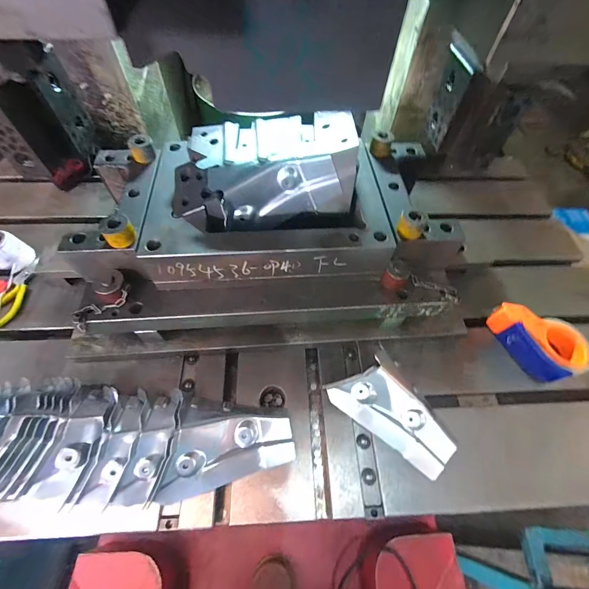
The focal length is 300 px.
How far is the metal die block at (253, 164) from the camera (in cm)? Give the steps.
Edges: (174, 177), (357, 168)
Actual span ≈ 29.2 cm
Span in the image = sqrt((357 - 174)^2 + (177 - 168)^2) = 183 px
Distance = focal length * actual span / span in the image = 300 * 29.2 / 183 = 47.9 cm
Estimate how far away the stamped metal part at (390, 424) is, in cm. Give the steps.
Edges: (326, 385), (440, 474)
Actual span ≈ 24.1 cm
Span in the image = sqrt((440 - 326)^2 + (474 - 385)^2) = 145 px
Distance = focal length * actual span / span in the image = 300 * 24.1 / 145 = 49.9 cm
